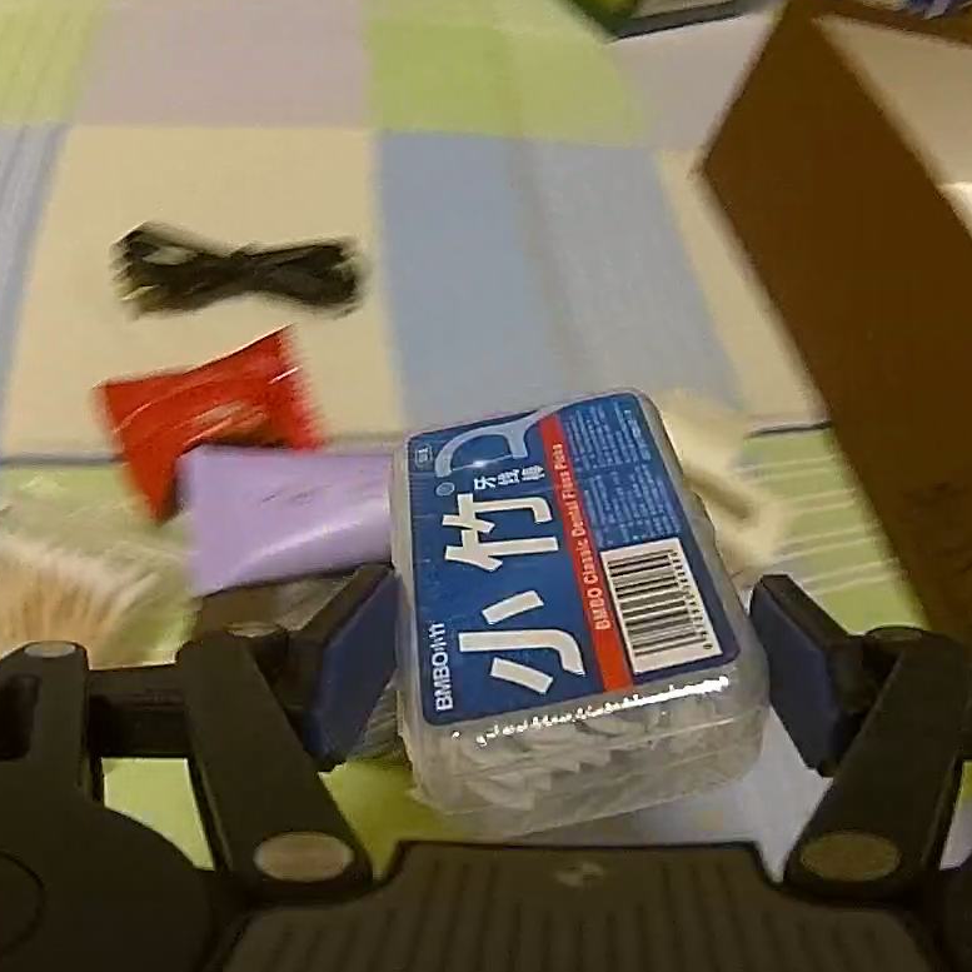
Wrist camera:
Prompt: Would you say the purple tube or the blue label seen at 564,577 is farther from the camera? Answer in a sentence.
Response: The purple tube sits farther back.

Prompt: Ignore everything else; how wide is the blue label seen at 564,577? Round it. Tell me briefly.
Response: About 4 centimetres, judging by the image.

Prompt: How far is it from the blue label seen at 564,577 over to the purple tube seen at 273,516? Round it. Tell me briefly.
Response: Straight line: 15 centimetres.

